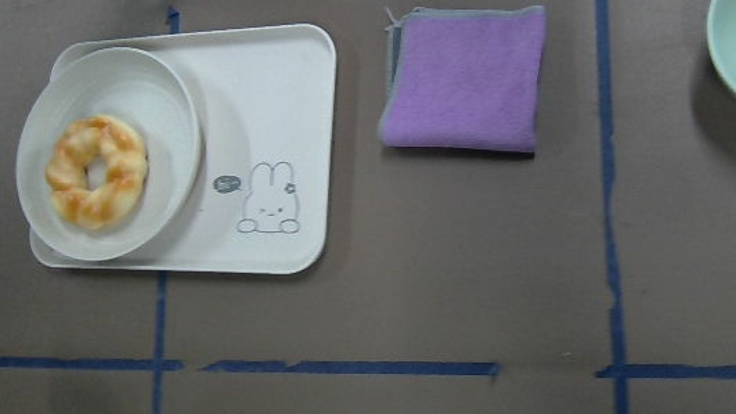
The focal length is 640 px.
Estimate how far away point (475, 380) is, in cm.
49.1
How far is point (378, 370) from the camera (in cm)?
51.3
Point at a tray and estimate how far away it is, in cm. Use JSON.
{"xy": [259, 83], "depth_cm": 57.9}
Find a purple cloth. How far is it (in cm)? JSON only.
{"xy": [465, 67], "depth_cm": 51.8}
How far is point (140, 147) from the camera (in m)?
0.575
